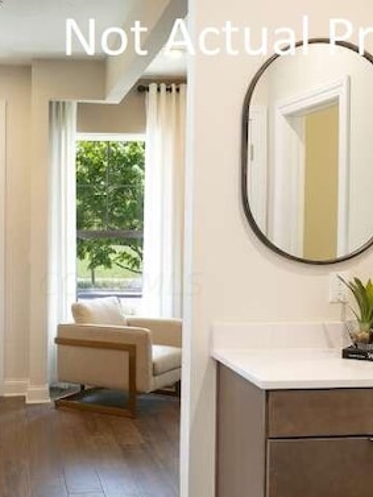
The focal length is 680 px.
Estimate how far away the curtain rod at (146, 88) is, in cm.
600.8
